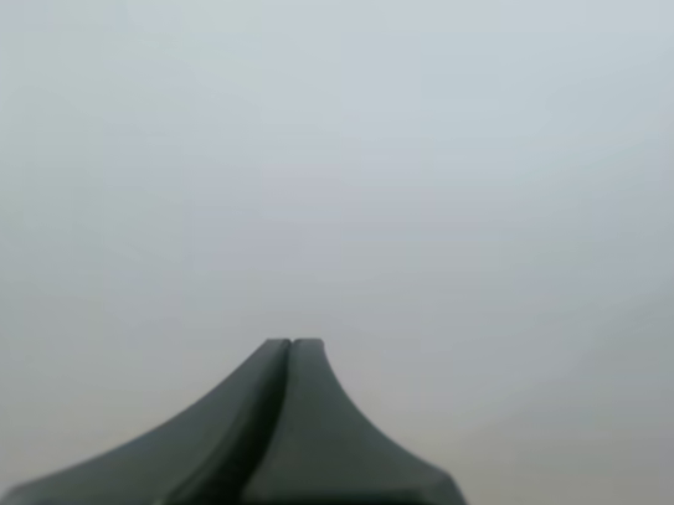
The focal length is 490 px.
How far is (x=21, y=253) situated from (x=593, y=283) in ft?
1.93

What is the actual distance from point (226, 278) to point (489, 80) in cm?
33.8

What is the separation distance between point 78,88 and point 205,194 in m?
0.18

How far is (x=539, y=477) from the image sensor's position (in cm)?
46.4

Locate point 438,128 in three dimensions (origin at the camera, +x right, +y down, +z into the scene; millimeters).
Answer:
(104, -127, 490)

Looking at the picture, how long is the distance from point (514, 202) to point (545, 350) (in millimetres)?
150

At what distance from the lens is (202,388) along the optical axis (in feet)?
1.60

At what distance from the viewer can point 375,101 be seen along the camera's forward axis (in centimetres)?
49.5

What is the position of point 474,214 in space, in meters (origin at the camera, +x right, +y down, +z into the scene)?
(0.139, -0.039, 0.483)

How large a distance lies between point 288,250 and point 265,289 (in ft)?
0.15

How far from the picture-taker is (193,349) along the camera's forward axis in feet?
1.61

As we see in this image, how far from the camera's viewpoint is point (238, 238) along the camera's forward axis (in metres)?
0.50

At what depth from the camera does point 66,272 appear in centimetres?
50.4

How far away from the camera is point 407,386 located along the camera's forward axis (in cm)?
47.7

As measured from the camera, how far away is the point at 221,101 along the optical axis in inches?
19.86

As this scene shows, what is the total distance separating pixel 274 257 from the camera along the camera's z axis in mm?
492

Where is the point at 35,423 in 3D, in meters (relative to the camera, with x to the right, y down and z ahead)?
(-0.308, 0.175, 0.497)

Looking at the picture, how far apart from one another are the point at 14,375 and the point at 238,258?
10.30 inches
